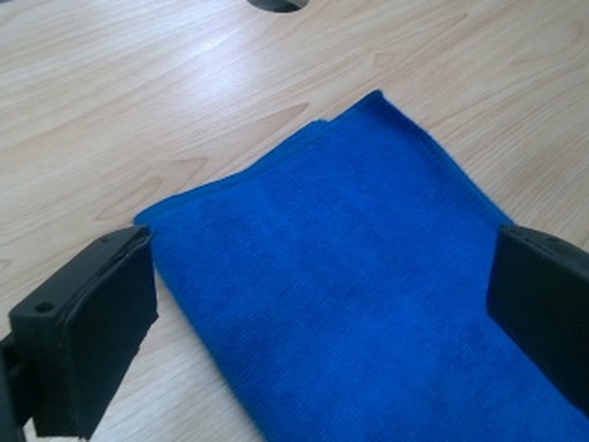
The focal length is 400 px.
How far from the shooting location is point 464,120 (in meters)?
0.248

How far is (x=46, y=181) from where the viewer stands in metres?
0.187

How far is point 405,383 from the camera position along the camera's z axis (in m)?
0.155

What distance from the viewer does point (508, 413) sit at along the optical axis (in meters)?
0.154

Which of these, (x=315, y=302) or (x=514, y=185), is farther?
(x=514, y=185)

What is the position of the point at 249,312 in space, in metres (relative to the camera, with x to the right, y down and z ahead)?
(-0.019, 0.037, 0.163)

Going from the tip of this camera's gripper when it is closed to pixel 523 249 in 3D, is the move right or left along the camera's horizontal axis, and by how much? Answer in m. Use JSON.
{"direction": "right", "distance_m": 0.042}

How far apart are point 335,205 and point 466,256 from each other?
0.065m

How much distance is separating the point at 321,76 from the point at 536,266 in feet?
0.665

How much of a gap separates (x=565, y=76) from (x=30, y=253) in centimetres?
34.7

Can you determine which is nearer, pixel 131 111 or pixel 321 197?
pixel 321 197

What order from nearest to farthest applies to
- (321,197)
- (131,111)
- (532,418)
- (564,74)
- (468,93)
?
(532,418), (321,197), (131,111), (468,93), (564,74)

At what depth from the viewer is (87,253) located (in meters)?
0.081

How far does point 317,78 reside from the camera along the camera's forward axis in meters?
0.252

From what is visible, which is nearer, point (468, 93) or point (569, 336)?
point (569, 336)

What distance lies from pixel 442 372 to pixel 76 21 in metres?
0.293

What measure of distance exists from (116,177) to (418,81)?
0.194 m

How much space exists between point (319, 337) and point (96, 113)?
0.167 meters

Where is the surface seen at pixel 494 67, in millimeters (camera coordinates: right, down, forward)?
(138, -107, 282)

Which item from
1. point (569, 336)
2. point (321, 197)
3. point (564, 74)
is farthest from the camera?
point (564, 74)

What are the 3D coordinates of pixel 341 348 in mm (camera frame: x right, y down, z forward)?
(18, 51, 159)

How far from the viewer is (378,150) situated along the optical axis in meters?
0.218

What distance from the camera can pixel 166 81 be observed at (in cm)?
23.3

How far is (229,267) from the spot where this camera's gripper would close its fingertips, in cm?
6.8

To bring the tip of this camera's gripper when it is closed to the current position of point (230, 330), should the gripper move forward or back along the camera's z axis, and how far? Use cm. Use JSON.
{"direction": "forward", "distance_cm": 4.4}

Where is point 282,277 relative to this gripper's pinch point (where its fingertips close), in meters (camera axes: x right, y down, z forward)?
(-0.010, 0.017, 0.059)

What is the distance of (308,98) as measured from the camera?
0.789 feet
